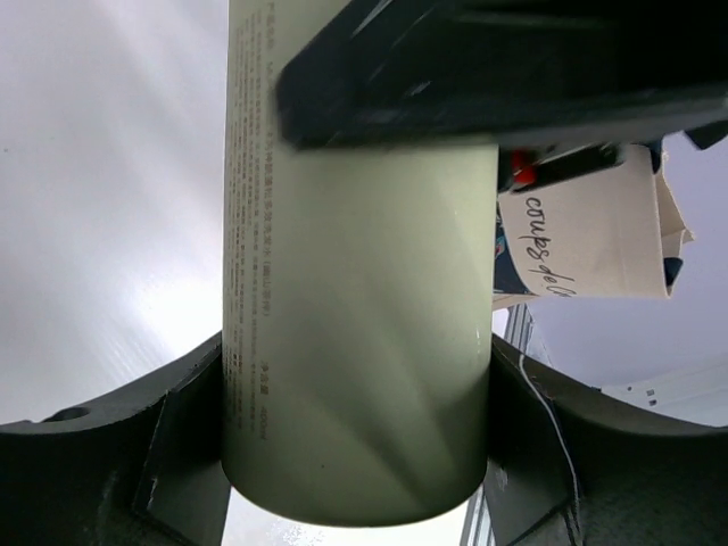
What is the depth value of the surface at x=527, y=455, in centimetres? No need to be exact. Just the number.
9

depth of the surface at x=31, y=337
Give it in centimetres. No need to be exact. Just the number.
19

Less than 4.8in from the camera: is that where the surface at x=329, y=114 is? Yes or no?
yes

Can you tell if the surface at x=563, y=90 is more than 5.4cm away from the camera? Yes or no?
yes

